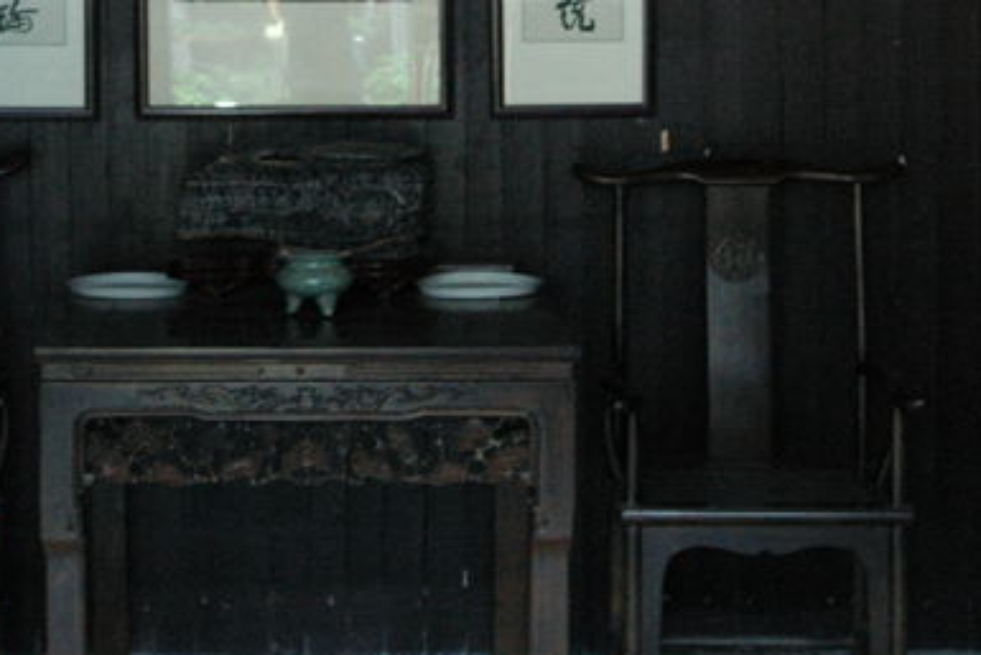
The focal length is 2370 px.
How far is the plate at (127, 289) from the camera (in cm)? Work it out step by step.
Opposite edges: (67, 286), (186, 286)
Physical size ≈ 25.4 cm
Apparent size = 186 - 67 = 119 px
Depth = focal length * physical size / apparent size = 2370 * 25.4 / 119 = 505.9 cm
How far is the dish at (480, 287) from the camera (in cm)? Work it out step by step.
Opposite edges: (418, 287), (542, 284)
Physical size ≈ 26.6 cm
Apparent size = sqrt((542 - 418)^2 + (287 - 284)^2) = 124 px
Depth = focal length * physical size / apparent size = 2370 * 26.6 / 124 = 508.4 cm
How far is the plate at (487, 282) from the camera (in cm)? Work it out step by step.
Opposite edges: (417, 285), (542, 285)
Physical size ≈ 26.7 cm
Apparent size = 542 - 417 = 125 px
Depth = focal length * physical size / apparent size = 2370 * 26.7 / 125 = 506.2 cm
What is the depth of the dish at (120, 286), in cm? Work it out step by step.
Opposite edges: (67, 284), (187, 284)
Physical size ≈ 25.6 cm
Apparent size = 187 - 67 = 120 px
Depth = focal length * physical size / apparent size = 2370 * 25.6 / 120 = 505.6 cm
